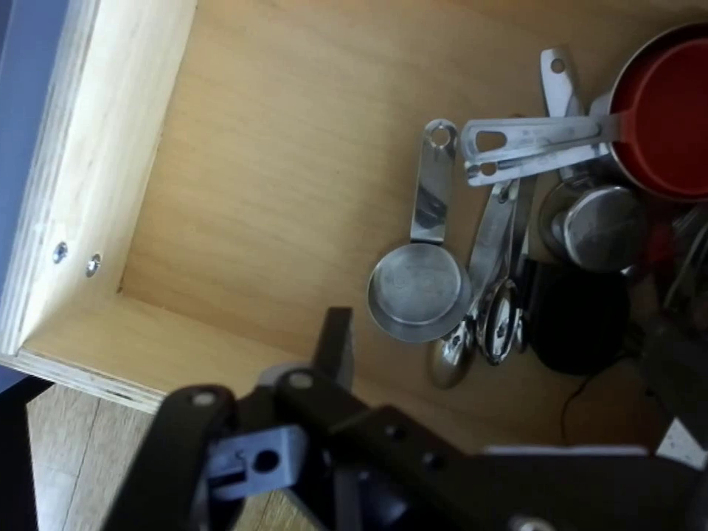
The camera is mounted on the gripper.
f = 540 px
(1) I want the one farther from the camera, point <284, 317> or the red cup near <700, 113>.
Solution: point <284, 317>
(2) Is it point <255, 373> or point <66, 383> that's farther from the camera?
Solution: point <255, 373>
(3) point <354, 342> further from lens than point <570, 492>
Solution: Yes
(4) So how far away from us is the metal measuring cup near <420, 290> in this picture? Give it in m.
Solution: 0.302
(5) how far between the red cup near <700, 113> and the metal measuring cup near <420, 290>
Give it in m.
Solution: 0.165
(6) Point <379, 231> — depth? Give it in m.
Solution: 0.311
